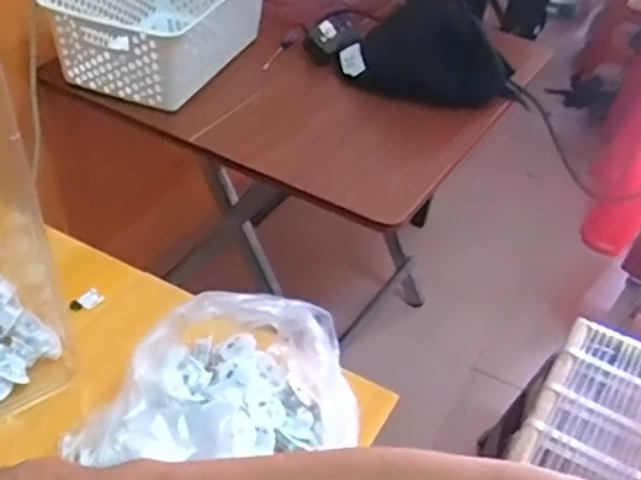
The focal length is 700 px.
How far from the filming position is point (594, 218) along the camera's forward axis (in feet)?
5.29

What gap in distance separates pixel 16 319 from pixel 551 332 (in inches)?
44.52

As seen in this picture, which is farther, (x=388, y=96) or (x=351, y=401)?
(x=388, y=96)

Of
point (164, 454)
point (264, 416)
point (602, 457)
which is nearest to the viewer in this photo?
point (164, 454)

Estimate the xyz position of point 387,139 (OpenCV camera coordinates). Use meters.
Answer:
(0.094, -0.142, 1.040)

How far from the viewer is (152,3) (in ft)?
3.61

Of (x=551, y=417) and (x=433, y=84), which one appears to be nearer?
(x=551, y=417)

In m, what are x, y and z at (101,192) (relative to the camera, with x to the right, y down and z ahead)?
(-0.371, -0.080, 1.173)

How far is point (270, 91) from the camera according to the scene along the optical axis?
3.366 feet

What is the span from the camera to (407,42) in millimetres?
1003

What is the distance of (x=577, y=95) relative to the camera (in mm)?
1986

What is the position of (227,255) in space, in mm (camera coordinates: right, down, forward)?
(-172, 29, 1275)

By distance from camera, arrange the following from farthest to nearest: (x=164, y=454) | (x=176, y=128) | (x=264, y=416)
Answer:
(x=176, y=128), (x=264, y=416), (x=164, y=454)

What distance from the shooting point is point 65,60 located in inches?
36.17

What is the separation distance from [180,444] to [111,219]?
79.9 cm

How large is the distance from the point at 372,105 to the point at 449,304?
56.0cm

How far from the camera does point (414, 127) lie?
1.02 m

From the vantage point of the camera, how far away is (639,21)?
2.23 meters

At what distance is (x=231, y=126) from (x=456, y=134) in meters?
0.32

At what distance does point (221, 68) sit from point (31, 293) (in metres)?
0.49

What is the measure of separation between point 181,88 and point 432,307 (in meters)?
0.75

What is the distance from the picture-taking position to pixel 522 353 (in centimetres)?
147.0

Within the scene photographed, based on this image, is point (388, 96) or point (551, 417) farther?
point (388, 96)
